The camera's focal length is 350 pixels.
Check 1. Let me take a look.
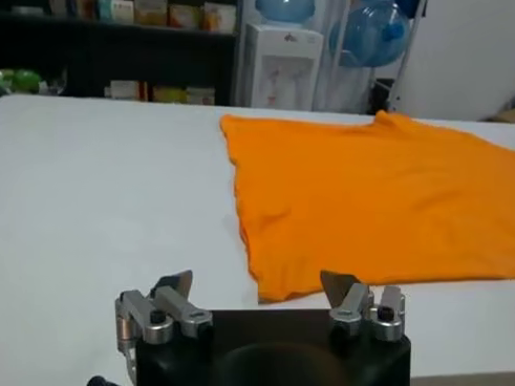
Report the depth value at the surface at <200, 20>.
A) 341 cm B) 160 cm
B) 160 cm
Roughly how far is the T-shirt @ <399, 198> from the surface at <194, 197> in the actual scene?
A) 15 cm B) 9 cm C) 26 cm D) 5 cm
C) 26 cm
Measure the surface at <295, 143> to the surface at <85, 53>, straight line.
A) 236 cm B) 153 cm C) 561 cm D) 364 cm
B) 153 cm
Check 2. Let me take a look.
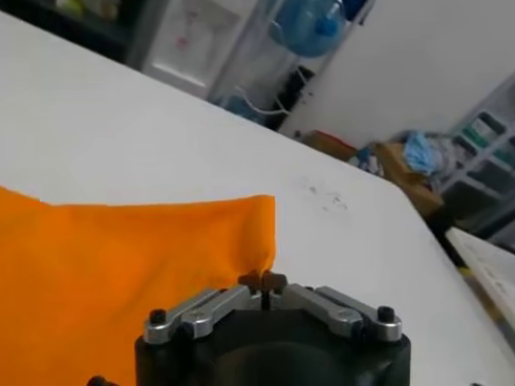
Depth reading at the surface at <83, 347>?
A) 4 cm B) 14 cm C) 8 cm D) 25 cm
D) 25 cm
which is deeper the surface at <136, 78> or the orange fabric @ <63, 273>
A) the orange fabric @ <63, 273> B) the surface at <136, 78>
B) the surface at <136, 78>
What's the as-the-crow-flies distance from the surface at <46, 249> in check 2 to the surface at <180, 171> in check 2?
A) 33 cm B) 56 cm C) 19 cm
C) 19 cm
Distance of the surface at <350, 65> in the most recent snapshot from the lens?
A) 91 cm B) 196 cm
B) 196 cm
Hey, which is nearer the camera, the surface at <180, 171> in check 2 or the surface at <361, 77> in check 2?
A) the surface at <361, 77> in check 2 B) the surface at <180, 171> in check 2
B) the surface at <180, 171> in check 2
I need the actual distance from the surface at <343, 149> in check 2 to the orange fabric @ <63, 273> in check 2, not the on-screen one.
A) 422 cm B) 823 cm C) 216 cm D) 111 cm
C) 216 cm
